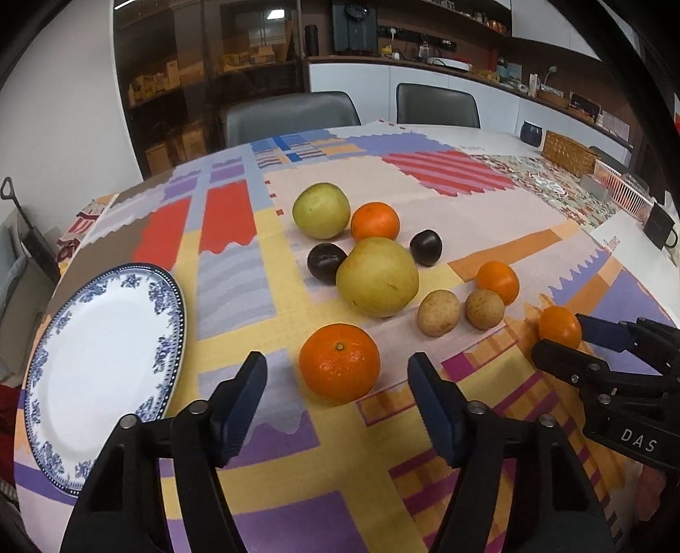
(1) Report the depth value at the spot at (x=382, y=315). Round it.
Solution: 0.16 m
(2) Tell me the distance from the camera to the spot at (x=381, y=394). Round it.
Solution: 0.13 m
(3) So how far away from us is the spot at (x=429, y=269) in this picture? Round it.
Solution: 0.20 m
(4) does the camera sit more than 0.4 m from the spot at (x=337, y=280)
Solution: no
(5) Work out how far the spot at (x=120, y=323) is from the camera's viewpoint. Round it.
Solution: 0.16 m
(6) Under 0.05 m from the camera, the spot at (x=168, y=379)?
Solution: no
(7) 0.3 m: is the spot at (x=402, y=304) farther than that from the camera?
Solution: no
